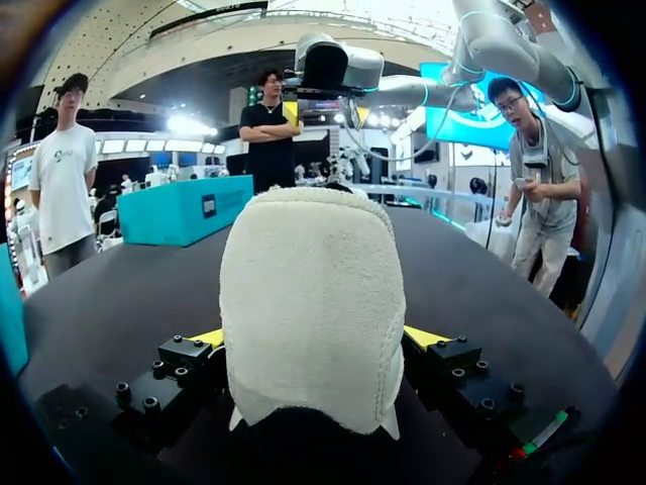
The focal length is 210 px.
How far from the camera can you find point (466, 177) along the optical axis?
3.157 m

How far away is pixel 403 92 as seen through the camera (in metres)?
0.428

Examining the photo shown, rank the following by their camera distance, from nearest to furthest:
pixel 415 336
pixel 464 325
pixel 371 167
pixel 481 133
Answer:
1. pixel 415 336
2. pixel 464 325
3. pixel 481 133
4. pixel 371 167

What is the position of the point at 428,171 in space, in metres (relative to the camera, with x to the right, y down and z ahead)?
(2.527, -1.790, 4.374)

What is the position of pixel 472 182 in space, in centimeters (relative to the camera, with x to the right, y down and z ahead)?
(243.8, -104.2, 269.6)

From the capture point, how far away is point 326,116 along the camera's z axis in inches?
172.14

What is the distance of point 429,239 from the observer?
16.89 inches

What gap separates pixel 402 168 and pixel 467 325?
5.838m

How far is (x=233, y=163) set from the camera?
13.908ft

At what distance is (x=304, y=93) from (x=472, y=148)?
3991 mm

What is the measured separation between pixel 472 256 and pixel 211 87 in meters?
6.131

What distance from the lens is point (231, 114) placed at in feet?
14.636

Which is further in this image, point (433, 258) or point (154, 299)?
point (433, 258)

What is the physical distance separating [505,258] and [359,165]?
2.358 meters

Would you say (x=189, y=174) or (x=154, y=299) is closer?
(x=154, y=299)

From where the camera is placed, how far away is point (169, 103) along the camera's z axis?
3.607m

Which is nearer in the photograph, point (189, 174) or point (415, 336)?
point (415, 336)

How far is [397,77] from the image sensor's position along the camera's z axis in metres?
0.419

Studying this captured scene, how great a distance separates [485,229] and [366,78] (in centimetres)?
174.8

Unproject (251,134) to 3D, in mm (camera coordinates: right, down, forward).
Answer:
(-455, -733, 1207)

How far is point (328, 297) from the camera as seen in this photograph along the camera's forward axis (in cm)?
5.1

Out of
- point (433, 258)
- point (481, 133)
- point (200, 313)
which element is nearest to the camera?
point (200, 313)

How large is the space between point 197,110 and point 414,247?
6383 millimetres
